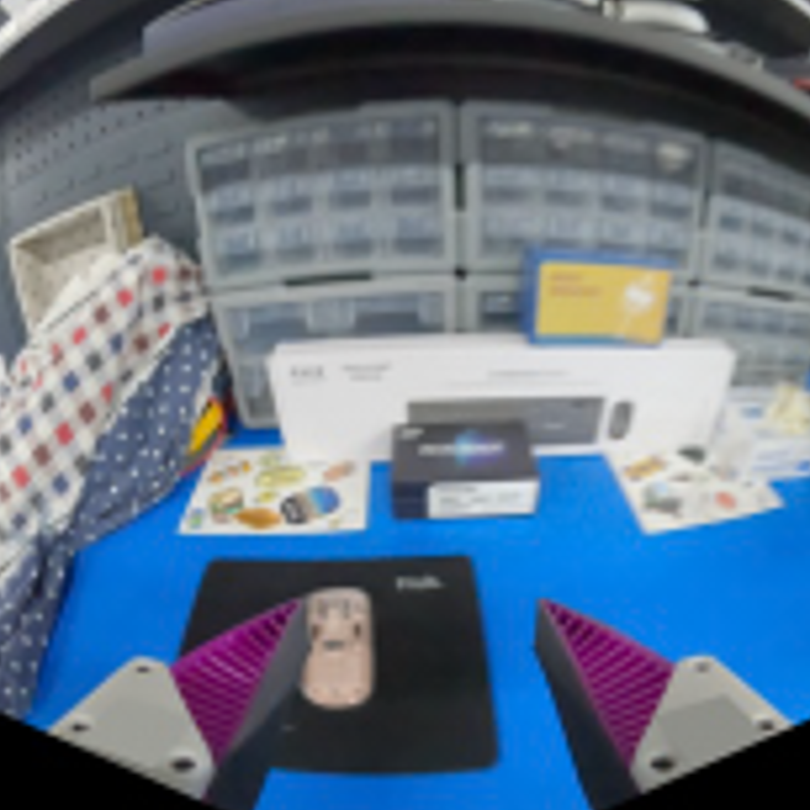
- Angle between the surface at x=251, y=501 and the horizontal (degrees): 3
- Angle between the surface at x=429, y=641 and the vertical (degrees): 90
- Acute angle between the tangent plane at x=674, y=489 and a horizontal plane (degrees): 1
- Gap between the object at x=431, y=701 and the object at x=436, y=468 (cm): 5
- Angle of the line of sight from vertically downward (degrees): 58
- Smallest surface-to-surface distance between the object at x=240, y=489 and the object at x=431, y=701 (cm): 4
